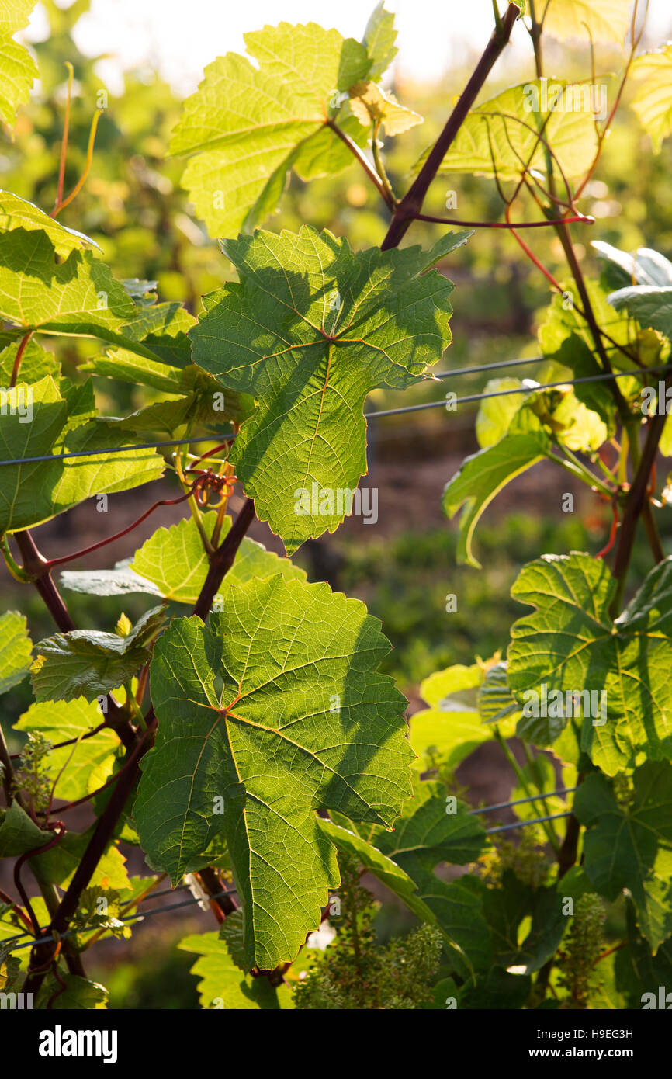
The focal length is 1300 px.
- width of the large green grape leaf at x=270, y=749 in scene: 0.09 m
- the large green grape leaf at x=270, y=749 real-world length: 0.14 m
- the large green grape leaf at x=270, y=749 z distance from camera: 0.47 m
